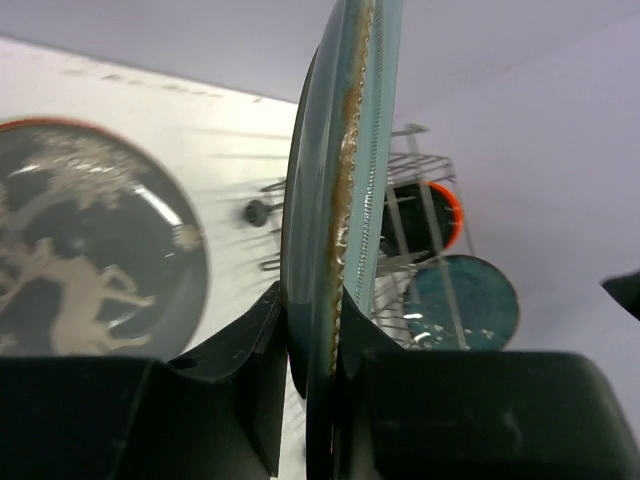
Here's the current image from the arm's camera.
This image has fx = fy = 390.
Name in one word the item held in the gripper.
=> Plate
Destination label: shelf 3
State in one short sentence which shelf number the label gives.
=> The label gives shelf 3.
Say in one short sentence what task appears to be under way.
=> Dishes are being moved to or from a wire rack.
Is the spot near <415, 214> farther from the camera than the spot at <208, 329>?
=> Yes.
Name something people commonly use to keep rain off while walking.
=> An umbrella
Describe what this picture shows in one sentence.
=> A black gripper holds a dish edge-on above a white surface, with a decorated grey plate on the left and a wire rack holding other dishes on the right.
